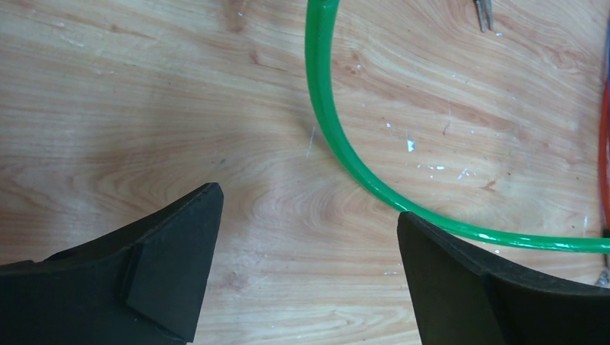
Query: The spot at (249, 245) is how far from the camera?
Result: Roughly 211 mm.
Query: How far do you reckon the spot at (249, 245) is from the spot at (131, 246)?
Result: Roughly 128 mm.
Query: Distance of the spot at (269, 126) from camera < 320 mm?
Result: Yes.
